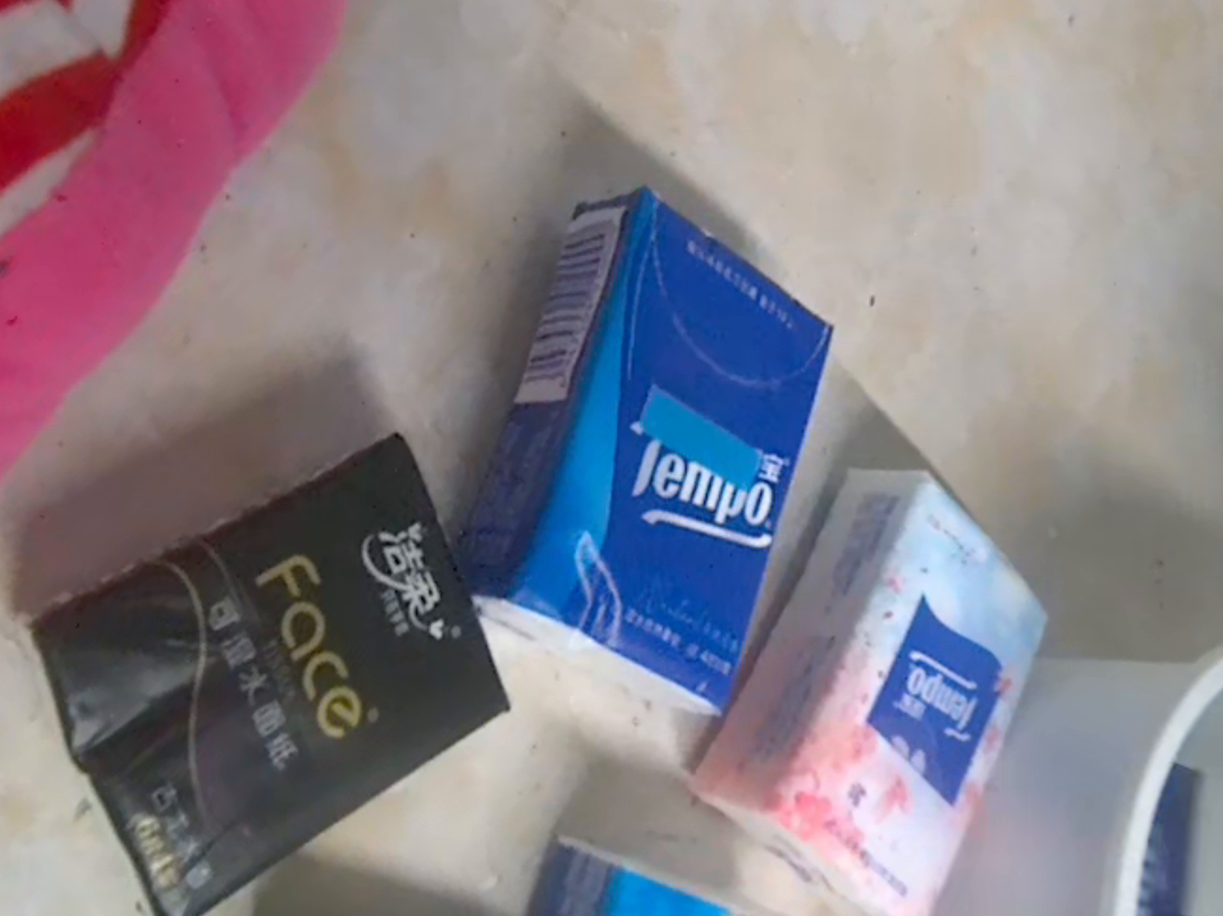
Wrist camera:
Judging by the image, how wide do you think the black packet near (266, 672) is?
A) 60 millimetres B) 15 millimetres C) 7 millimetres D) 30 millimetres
A) 60 millimetres
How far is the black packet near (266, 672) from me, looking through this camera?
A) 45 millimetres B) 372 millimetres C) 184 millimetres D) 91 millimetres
C) 184 millimetres
